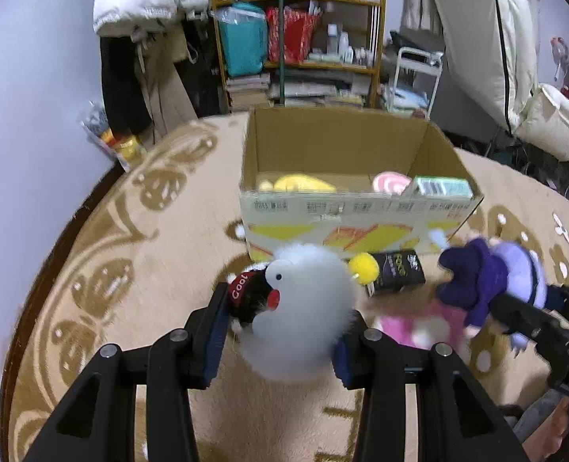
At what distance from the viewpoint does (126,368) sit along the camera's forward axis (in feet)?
0.194

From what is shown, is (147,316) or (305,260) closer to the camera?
(305,260)

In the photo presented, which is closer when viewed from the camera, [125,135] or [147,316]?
[147,316]

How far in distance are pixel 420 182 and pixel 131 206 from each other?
38.9 cm

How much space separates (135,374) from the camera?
0.059m

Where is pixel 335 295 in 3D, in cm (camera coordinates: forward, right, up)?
(9.1, 2.0, -2.5)

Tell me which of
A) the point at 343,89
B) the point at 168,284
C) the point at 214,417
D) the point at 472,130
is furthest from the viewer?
the point at 472,130

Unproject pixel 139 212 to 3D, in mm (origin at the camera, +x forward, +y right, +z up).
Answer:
(325, -220, 27)

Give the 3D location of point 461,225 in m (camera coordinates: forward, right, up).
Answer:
(0.223, 0.200, 0.006)

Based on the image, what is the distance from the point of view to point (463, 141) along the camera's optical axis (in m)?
1.178

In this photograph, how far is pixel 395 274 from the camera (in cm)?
23.2

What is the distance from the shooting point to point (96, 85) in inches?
27.79

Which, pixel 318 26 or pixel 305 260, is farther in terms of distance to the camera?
pixel 318 26

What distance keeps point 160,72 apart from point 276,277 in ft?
3.481

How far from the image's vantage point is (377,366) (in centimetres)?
6.2

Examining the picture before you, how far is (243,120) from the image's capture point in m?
0.482

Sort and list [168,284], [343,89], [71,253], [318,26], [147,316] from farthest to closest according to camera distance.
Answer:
[343,89]
[318,26]
[71,253]
[168,284]
[147,316]

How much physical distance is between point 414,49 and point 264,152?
2.594ft

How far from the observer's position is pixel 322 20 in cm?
76.7

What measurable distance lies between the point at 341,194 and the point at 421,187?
83 mm

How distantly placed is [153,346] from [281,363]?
48 mm

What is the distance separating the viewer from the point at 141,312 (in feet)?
0.737

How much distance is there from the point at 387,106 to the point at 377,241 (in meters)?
0.846
